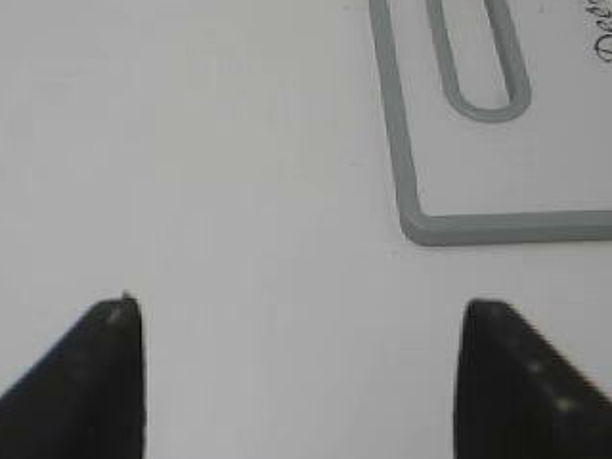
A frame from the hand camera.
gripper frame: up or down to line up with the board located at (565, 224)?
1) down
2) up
1)
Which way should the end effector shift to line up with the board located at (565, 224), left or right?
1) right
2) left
1)
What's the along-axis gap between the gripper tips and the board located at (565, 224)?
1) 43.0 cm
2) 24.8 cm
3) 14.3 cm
2)
